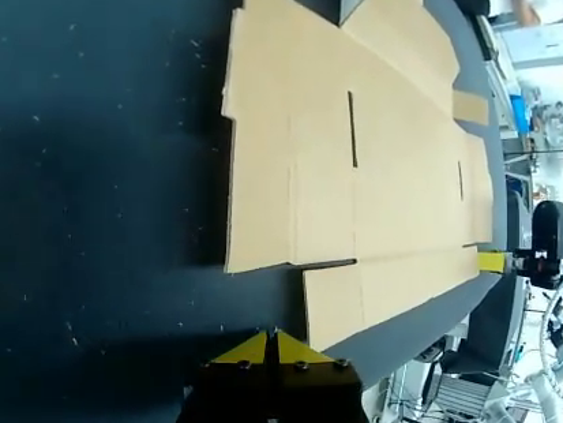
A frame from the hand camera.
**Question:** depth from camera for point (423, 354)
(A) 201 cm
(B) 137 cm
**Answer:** (B) 137 cm

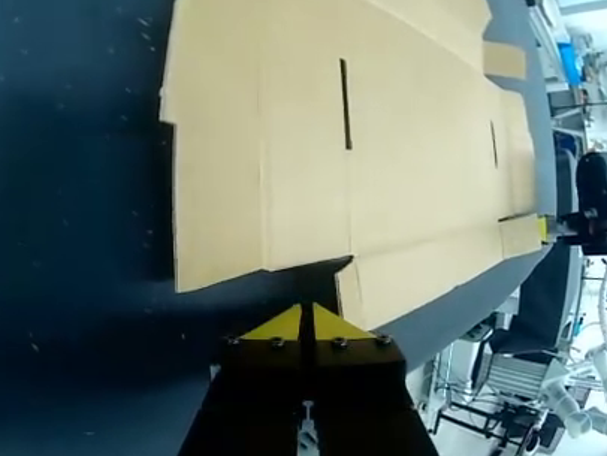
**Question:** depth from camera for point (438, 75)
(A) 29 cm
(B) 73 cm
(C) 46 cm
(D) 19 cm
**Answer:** (D) 19 cm

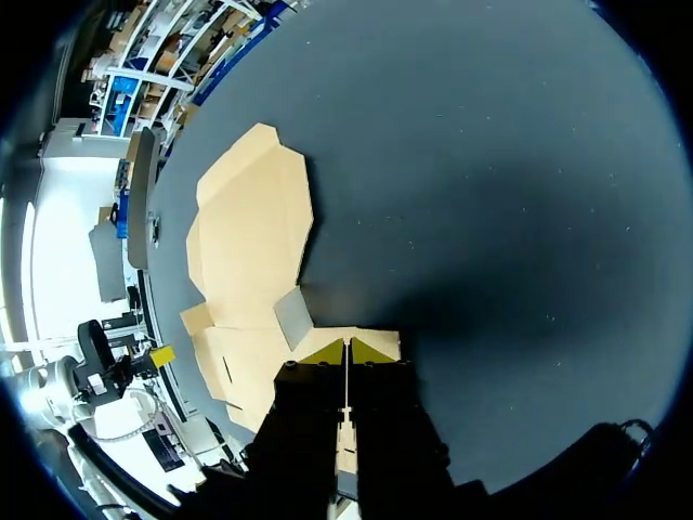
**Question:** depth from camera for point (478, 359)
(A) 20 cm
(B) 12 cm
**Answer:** (B) 12 cm

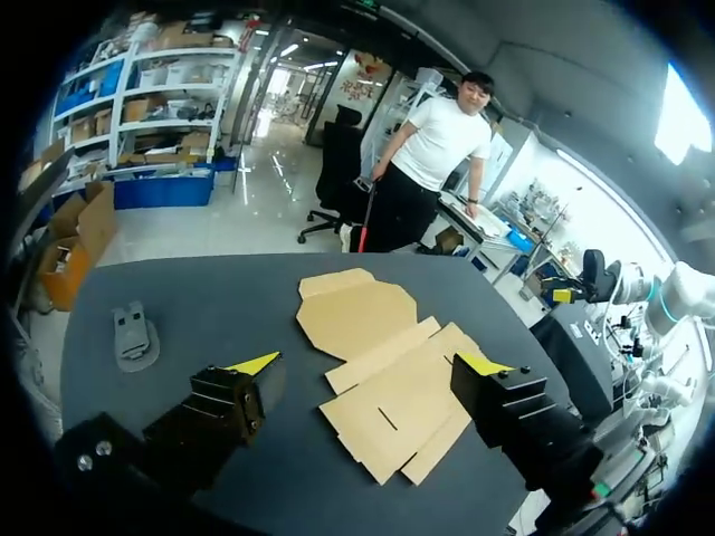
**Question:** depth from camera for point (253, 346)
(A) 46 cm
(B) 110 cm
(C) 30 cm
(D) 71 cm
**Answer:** (C) 30 cm

